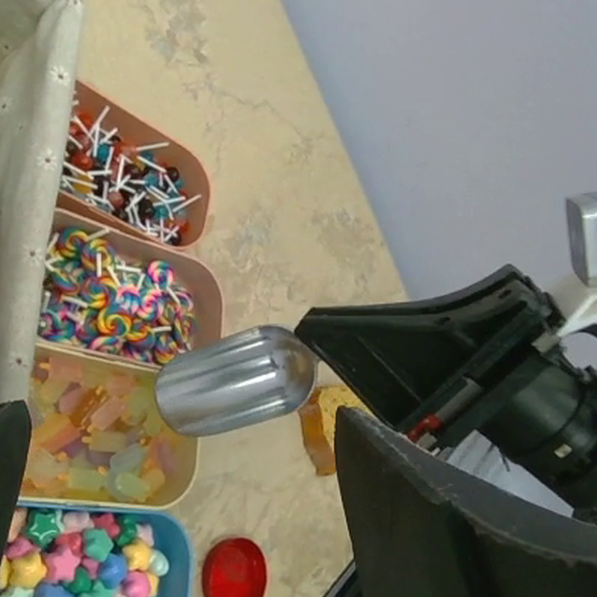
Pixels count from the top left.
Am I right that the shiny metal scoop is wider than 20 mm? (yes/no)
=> Yes.
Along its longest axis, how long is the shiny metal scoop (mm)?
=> Around 93 mm.
